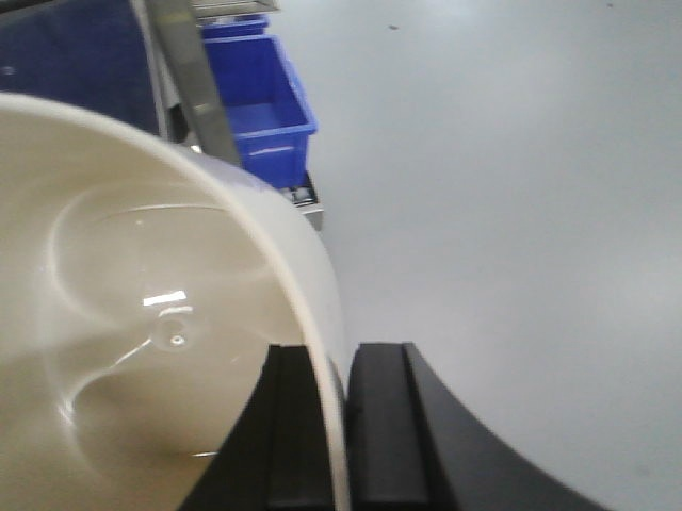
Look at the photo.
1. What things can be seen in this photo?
A cup or bowl, black gripper fingers, a plastic bin, a metal post and a floor.
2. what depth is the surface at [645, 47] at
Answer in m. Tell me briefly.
It's 2.00 m away.
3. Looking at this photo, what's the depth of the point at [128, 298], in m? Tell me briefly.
Estimated at 0.18 m.
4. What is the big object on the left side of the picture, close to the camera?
It is a round, smooth cup or bowl, seen looking into its open end.
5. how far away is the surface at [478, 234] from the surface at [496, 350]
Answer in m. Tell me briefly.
My estimate is 0.33 m.
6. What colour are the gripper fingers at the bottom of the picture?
Black
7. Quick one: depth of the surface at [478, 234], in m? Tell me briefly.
Roughly 1.40 m.
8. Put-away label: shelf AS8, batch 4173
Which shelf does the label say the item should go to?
The label says it should go to shelf AS8.
